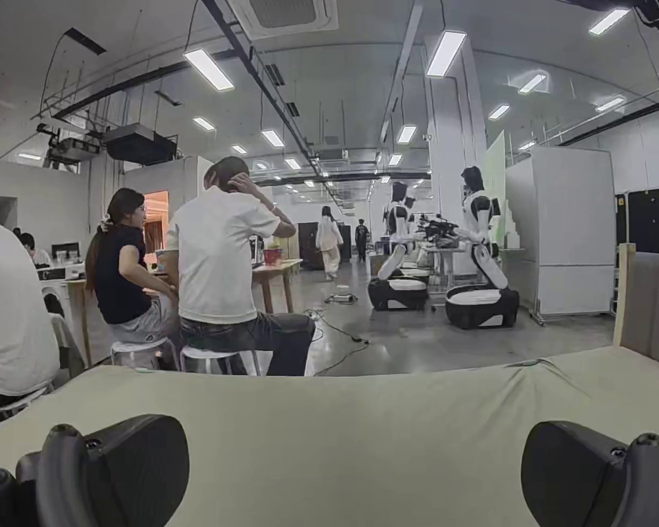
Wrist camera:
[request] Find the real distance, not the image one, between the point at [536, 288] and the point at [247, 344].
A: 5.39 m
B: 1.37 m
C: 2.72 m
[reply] C
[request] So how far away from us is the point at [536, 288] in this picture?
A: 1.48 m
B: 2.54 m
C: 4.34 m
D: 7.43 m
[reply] B
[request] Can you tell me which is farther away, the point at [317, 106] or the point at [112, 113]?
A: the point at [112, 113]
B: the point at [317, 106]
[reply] B
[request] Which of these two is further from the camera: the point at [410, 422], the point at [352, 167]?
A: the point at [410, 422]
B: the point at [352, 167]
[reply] B
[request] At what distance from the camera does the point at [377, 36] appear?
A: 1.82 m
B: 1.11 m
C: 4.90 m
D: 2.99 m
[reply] C
